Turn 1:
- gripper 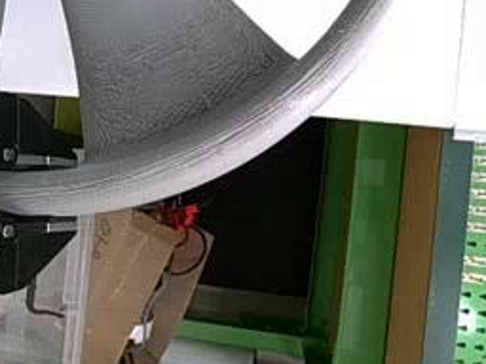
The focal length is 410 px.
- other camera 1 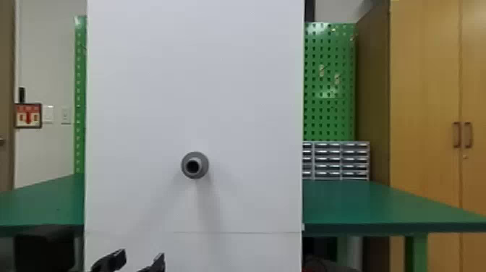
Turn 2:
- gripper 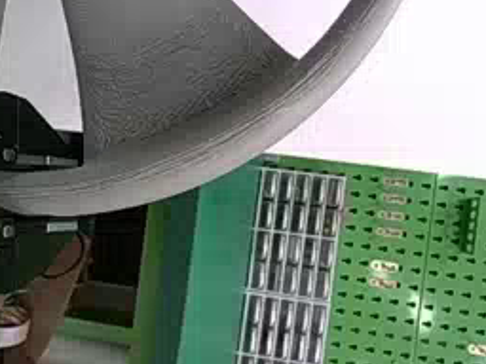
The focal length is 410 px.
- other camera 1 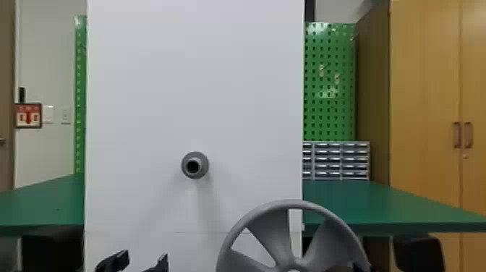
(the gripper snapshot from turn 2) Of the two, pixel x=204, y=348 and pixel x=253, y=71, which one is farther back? pixel x=204, y=348
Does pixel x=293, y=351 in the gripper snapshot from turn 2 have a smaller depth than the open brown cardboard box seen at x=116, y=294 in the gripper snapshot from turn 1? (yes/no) no
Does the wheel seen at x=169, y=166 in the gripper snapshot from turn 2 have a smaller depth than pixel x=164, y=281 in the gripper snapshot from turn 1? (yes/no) yes
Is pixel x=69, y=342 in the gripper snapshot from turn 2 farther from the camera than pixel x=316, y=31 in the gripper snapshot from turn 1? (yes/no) yes
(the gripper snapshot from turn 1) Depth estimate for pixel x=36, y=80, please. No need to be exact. 17 inches
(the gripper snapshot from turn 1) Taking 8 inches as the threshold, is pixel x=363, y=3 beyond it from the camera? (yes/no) no
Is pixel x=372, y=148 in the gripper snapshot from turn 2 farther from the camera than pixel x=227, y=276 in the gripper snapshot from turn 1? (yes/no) no
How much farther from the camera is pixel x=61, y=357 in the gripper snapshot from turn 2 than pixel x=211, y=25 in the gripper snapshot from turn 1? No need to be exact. 39 inches
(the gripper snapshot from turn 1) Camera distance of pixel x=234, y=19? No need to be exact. 6 inches
